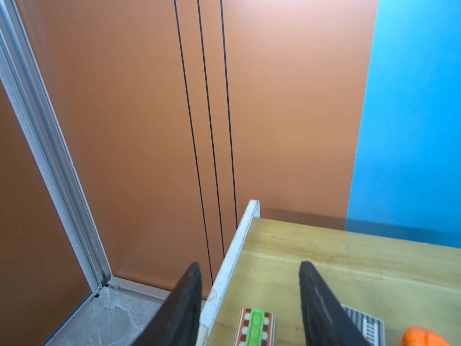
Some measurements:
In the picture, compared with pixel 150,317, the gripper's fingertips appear higher.
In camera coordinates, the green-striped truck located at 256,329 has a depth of 0.128 m.
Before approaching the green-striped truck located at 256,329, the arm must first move 0.005 m to the right and 0.060 m down.
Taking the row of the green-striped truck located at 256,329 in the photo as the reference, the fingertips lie above it.
